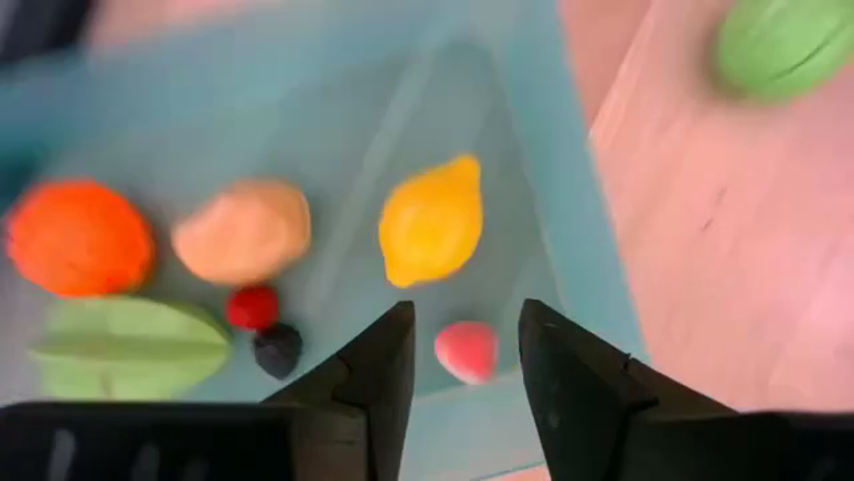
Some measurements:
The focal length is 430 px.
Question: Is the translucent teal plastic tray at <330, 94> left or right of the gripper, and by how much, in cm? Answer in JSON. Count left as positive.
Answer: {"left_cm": 5.9}

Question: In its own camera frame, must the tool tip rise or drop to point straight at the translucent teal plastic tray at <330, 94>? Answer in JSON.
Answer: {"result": "up"}

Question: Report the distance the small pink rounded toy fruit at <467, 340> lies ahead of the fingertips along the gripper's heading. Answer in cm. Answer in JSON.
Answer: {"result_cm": 8.0}

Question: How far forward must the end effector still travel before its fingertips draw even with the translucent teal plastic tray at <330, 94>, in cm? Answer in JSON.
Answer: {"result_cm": 12.4}

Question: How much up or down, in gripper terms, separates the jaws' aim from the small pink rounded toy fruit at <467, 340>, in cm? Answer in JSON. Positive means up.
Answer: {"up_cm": -5.6}

